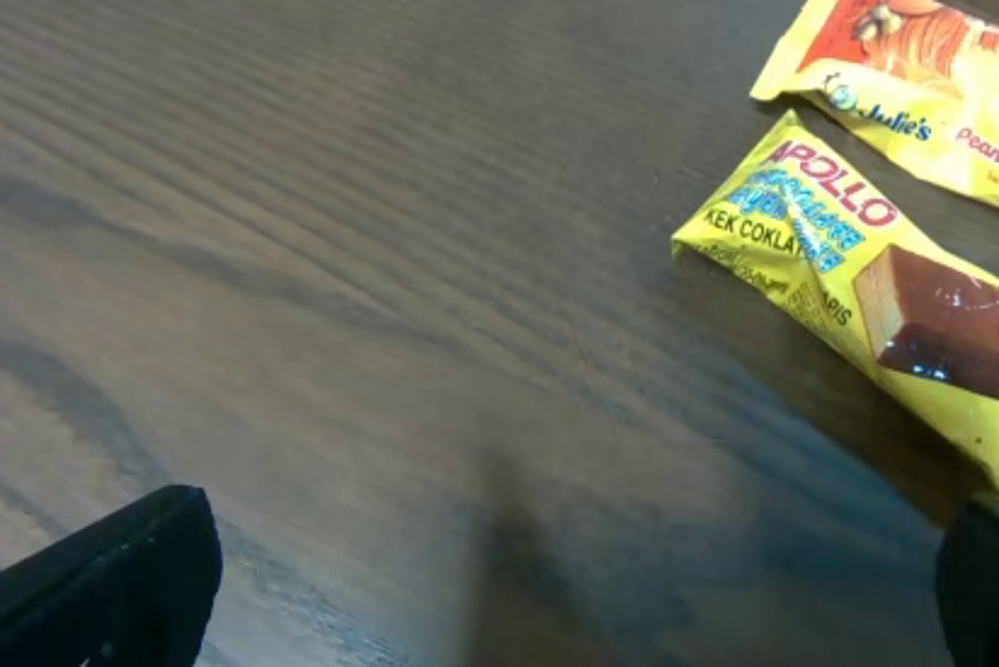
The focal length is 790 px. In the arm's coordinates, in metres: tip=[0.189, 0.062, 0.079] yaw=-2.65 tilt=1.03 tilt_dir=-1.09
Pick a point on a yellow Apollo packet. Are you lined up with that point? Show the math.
Yellow Apollo packet: pixel (963, 348)
Going straight down, the gripper lands at: (554, 630)
Gap right in the picture ~ 0.093 m
Gap up in the picture ~ 0.058 m
Picture right, in the arm's axes = (cos(yaw), sin(yaw)) = (cos(-2.65), sin(-2.65)) = (-0.882, -0.472)
Picture up, in the arm's axes = (-sin(yaw), cos(yaw)) = (0.472, -0.882)
Move = gap right * picture right + gap up * picture up = 0.093 * (-0.882, -0.472) + 0.058 * (0.472, -0.882) = (-0.055, -0.095) m
Goal = tip + move = (0.189, 0.062) + (-0.055, -0.095) = (0.134, -0.033) m
Length of the move = sqrt((-0.055)**2 + (-0.095)**2) = 0.110 m
Lined up (within 0.02 m)? 0.110 >= 0.02, so no
